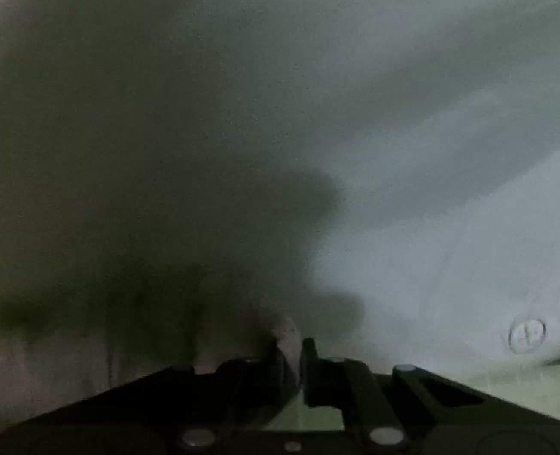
Looking through the camera, point <456, 333> is about seventeen centimetres away.
The z-distance from the camera to the pale shirt-like cloth at <460, 225> is thirteen centimetres.
From the camera's viewpoint, the farther of point <397, 340> and point <340, 278> is point <397, 340>.
The Euclidean distance from the pale shirt-like cloth at <460, 225> to point <290, 319> measures ten centimetres.
The distance between the lens and the round button at <527, 334> is sixteen centimetres.
Measured from the camera, point <502, 227> is thirteen centimetres away.
The estimated depth of point <438, 323> from the camera is sixteen centimetres.
